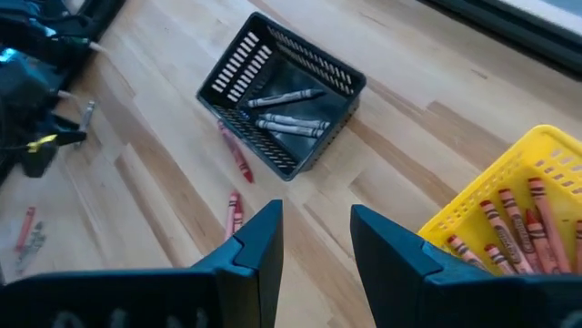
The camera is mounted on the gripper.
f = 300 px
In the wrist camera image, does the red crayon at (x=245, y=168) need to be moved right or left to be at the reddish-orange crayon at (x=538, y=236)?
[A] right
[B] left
[A] right
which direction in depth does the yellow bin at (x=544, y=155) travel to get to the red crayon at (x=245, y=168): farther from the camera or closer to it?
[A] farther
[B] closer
[A] farther
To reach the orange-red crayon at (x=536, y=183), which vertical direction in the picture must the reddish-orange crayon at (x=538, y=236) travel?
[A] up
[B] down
[A] up
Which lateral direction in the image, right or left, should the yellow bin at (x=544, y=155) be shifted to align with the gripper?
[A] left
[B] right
[A] left
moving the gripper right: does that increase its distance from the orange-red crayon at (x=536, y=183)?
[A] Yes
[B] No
[B] No
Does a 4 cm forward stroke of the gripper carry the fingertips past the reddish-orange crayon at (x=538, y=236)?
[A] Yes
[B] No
[B] No
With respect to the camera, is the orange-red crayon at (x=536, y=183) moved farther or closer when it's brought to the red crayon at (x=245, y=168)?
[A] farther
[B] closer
[A] farther
